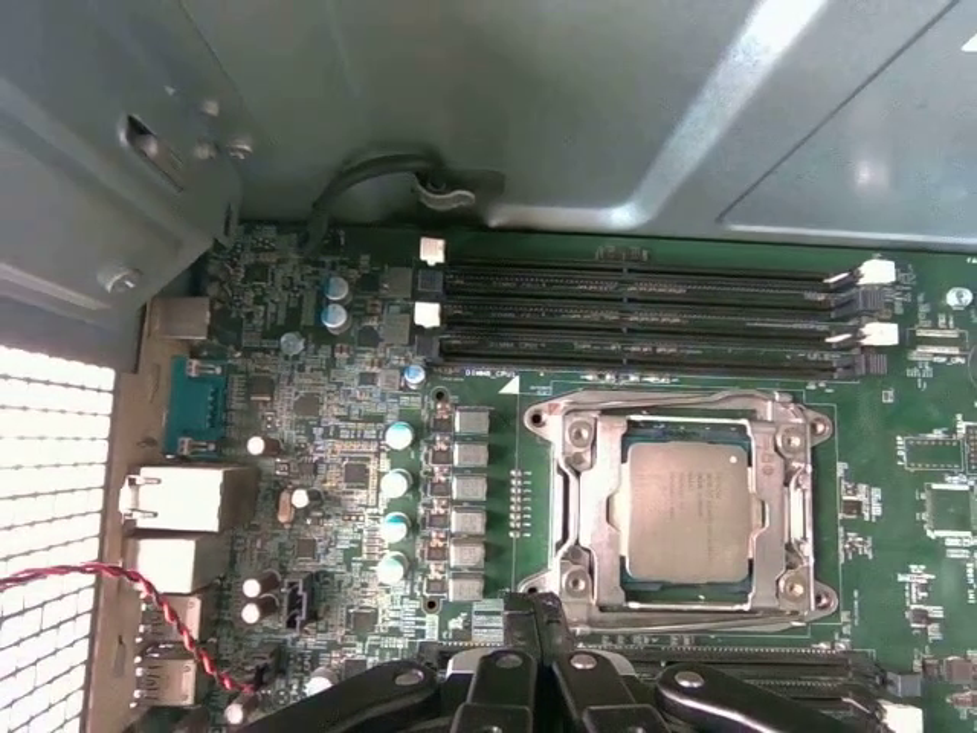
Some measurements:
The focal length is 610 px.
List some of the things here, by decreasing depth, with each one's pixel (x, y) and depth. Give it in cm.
1. black RAM slot: [809, 278], 20.4 cm
2. black RAM slot: [519, 313], 20.1 cm
3. black RAM slot: [473, 345], 20.1 cm
4. green computer motherboard: [382, 385], 19.6 cm
5. silver cylindrical capacitor: [336, 289], 19.4 cm
6. silver cylindrical capacitor: [336, 319], 19.3 cm
7. metal CPU socket bracket: [585, 429], 19.3 cm
8. silver cylindrical capacitor: [399, 435], 18.9 cm
9. silver cylindrical capacitor: [394, 484], 18.7 cm
10. silver cylindrical capacitor: [394, 527], 18.5 cm
11. silver cylindrical capacitor: [393, 568], 18.4 cm
12. silver cylindrical capacitor: [257, 446], 18.3 cm
13. silver cylindrical capacitor: [301, 498], 18.2 cm
14. silver cylindrical capacitor: [266, 582], 18.2 cm
15. silver cylindrical capacitor: [321, 678], 18.1 cm
16. silver cylindrical capacitor: [263, 607], 17.8 cm
17. silver cylindrical capacitor: [243, 706], 17.6 cm
18. black cable: [362, 171], 16.0 cm

